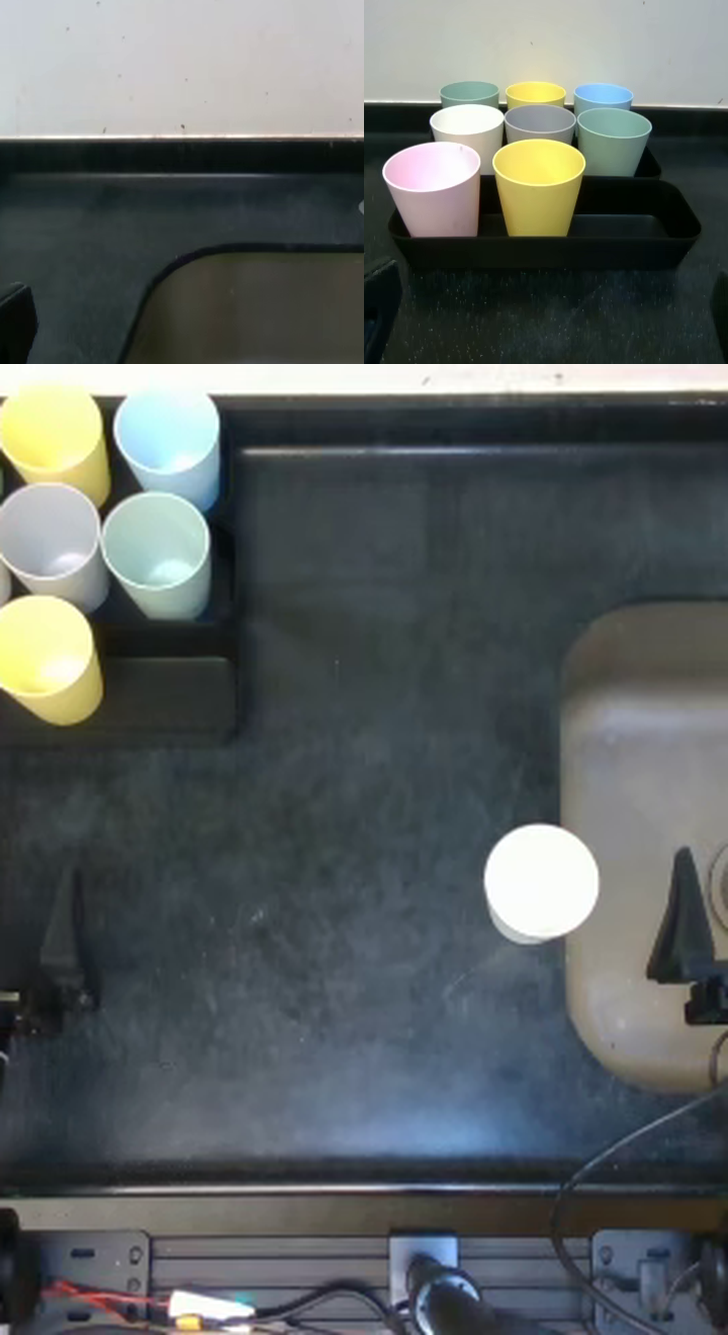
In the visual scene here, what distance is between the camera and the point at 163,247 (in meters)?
0.394

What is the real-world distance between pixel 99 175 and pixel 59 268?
0.608 ft

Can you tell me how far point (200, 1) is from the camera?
0.463 m

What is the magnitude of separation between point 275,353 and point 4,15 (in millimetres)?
484

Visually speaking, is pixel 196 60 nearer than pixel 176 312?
No

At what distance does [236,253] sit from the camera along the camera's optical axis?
15.00 inches

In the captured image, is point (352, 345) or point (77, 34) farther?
point (77, 34)

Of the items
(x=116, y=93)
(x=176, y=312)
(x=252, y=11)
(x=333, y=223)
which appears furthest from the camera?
(x=116, y=93)

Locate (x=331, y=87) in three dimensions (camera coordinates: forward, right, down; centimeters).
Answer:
(47.9, 18.3, -11.6)

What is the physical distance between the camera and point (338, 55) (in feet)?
1.515

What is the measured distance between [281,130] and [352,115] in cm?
9.1

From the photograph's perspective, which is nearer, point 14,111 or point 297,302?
point 297,302

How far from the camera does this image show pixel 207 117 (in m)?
0.521

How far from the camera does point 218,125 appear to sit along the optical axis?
0.523 m

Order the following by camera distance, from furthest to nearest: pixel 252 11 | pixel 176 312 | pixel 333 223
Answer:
pixel 252 11 → pixel 333 223 → pixel 176 312

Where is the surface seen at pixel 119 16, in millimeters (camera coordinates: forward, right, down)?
(485, -72, -194)

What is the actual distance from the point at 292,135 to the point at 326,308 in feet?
0.749

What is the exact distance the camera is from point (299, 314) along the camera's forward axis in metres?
0.370

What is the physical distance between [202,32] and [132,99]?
0.398ft

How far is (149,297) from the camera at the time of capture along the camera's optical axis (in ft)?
1.097

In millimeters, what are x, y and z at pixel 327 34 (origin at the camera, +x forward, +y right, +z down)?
(454, 169, -172)

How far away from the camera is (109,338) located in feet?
0.982

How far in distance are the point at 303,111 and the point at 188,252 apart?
9.48 inches
